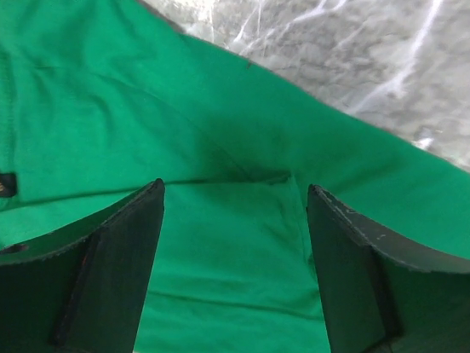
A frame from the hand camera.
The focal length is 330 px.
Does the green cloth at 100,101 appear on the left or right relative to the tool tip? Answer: From what I can see, left.
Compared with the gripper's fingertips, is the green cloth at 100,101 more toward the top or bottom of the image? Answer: The green cloth at 100,101 is closer to the top edge than the gripper's fingertips.
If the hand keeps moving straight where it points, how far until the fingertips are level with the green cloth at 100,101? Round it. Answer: About 0.05 metres, forward only.
